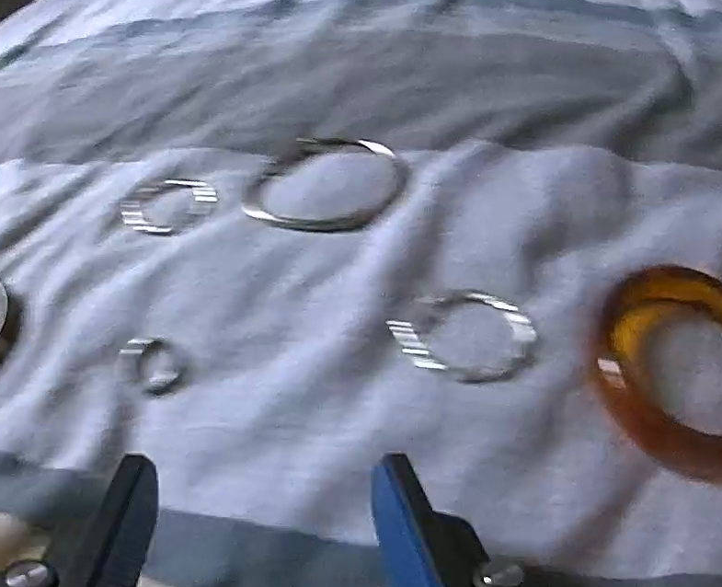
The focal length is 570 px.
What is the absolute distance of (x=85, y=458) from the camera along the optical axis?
0.161 m

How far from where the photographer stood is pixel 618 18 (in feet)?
1.214

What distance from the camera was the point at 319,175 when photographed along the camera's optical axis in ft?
0.829

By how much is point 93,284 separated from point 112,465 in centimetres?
9.2

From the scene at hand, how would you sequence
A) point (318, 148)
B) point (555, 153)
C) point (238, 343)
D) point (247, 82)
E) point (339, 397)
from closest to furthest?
point (339, 397) → point (238, 343) → point (555, 153) → point (318, 148) → point (247, 82)

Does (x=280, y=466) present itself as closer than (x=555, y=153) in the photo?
Yes

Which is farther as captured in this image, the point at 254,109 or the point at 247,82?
the point at 247,82

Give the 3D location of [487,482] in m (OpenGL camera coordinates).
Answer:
(0.035, -0.050, -0.143)

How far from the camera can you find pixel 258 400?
171 millimetres

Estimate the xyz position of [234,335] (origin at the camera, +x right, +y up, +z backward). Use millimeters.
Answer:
(-44, -14, -191)

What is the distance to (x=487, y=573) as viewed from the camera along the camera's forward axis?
7.8 cm

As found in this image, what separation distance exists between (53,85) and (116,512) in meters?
0.455

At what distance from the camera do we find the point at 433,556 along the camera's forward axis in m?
0.084

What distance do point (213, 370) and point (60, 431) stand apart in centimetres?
5.9

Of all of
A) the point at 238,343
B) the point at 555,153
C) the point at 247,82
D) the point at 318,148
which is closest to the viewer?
the point at 238,343

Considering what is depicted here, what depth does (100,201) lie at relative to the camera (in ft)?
0.874

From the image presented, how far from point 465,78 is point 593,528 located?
9.90 inches

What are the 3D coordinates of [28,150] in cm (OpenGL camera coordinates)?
(-22.2, 10.2, -32.9)

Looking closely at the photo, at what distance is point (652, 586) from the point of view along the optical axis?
116mm

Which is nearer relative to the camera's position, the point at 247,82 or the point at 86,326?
the point at 86,326

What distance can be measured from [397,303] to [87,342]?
0.384 ft

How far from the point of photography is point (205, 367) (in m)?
0.182

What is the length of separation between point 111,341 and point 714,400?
21.2 cm
